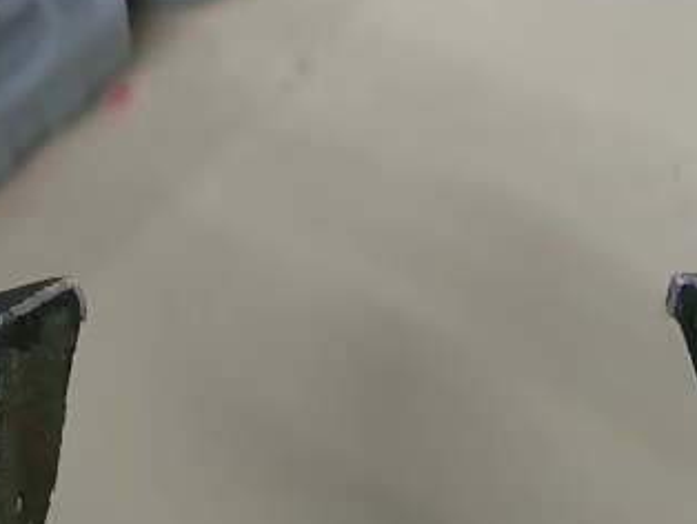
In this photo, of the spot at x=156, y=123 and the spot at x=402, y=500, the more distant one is the spot at x=156, y=123.
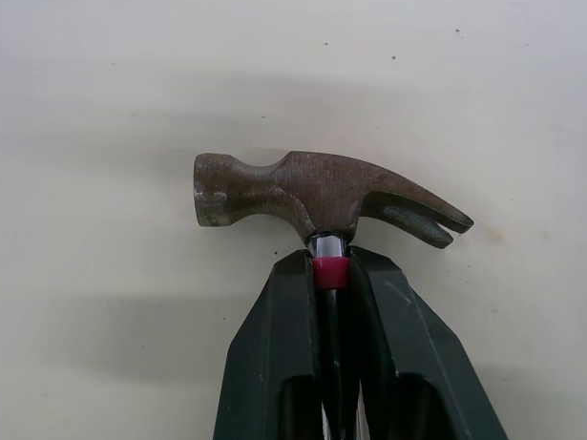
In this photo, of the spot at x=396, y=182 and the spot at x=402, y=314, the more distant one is the spot at x=396, y=182.
